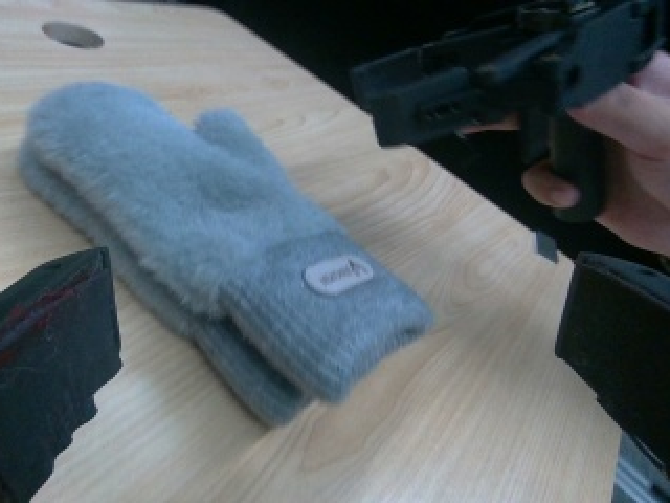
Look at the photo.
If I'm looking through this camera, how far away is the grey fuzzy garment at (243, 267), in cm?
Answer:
I'd say 20.0 cm.
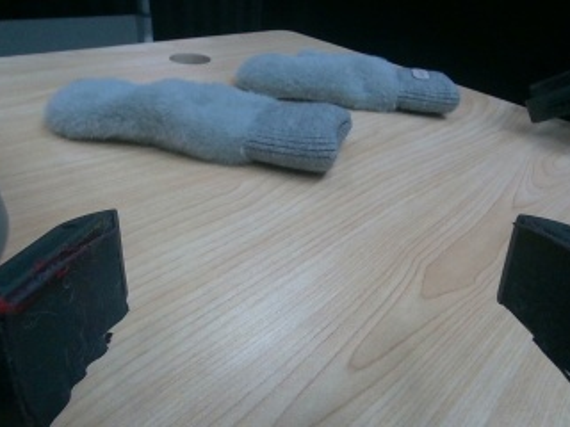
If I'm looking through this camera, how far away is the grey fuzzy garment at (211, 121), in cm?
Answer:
I'd say 27.2 cm.
